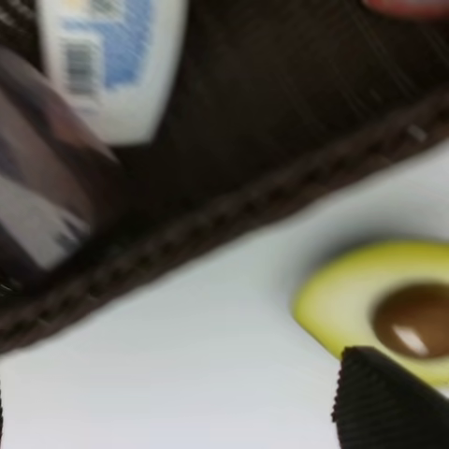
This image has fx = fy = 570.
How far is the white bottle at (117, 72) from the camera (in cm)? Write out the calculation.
Actual size ≈ 5.6 cm
Endpoints: (48, 72), (175, 72)
Apparent size = 175 − 48 = 127 px
Distance = focal length × actual size ÷ apparent size = 570 × 5.6 ÷ 127 = 25.1 cm
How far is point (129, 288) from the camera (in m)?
0.199
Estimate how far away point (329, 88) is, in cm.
26.1
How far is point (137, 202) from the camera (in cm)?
28.7
